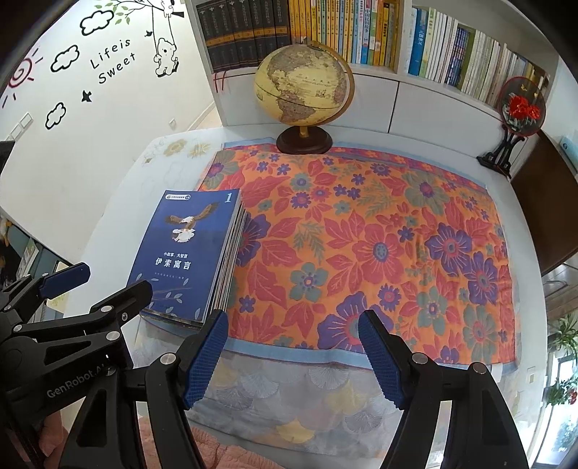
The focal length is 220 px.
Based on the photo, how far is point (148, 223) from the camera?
0.448 m

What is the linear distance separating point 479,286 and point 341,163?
15.41 inches

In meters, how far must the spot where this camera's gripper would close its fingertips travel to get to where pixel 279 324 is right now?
0.204

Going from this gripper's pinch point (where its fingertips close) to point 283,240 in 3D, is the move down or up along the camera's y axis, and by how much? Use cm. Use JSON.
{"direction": "up", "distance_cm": 6.2}

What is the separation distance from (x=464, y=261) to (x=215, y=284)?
44.3 cm

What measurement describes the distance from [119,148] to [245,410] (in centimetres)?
175.8

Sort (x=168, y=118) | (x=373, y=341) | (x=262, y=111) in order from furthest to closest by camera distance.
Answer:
(x=168, y=118), (x=262, y=111), (x=373, y=341)

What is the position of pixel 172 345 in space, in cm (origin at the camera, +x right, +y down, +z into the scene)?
(-19.9, 15.1, 31.3)

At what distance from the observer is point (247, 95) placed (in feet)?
1.617

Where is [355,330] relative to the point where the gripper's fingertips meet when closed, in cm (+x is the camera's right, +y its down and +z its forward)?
(9.2, 7.3, 17.5)

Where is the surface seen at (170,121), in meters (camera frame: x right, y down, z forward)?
(-1.124, -1.246, 1.569)

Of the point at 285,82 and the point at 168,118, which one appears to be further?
the point at 168,118

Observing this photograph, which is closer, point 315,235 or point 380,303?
point 380,303

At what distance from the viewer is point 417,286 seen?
327 millimetres

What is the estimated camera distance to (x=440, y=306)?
0.308 m

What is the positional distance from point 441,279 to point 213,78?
0.723 m

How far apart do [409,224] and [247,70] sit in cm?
54.4

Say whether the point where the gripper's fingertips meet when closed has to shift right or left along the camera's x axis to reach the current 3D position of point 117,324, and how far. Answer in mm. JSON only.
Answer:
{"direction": "left", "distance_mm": 88}

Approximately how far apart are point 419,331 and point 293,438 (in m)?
0.254

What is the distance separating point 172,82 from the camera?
1.376 m

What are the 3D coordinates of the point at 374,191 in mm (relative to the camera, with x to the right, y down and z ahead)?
(167, -132, 418)

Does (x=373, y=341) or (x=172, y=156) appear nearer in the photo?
(x=373, y=341)

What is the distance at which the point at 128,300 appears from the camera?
0.107 meters

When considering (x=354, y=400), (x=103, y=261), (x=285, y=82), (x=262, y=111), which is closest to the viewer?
(x=354, y=400)

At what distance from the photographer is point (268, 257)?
36.9cm

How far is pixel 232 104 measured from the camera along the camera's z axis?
526mm

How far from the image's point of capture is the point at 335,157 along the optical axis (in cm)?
47.3
